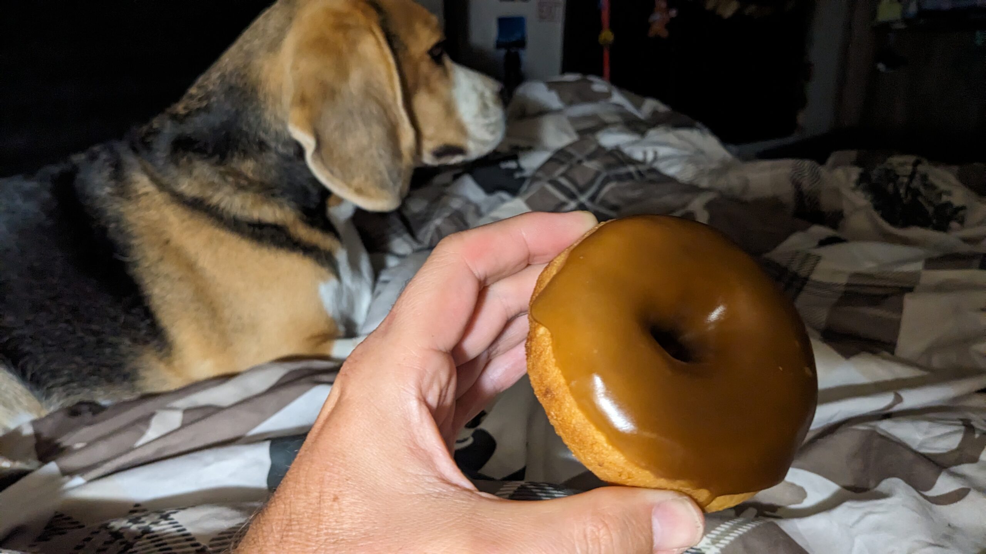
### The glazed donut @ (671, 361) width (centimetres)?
8.6 cm

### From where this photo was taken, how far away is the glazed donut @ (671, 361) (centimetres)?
18.1 cm

